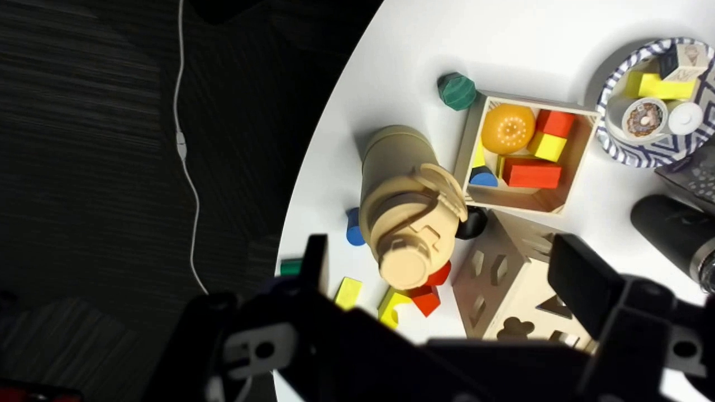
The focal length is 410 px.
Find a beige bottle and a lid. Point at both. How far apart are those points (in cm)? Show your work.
Beige bottle: at (413, 207), depth: about 32.4 cm
Lid: at (405, 263), depth: about 31.0 cm
Gap across the image: about 4.3 cm
Depth gap = 32.4 - 31.0 = 1.4 cm
Distance = sqrt(gap across the image^2 + depth gap^2) = sqrt(4.3^2 + 1.4^2) = 4.5 cm
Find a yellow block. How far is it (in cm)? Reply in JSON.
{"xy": [646, 85], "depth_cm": 47.9}
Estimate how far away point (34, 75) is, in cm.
124.9
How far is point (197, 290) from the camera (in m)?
1.560
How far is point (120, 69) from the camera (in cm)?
124.6
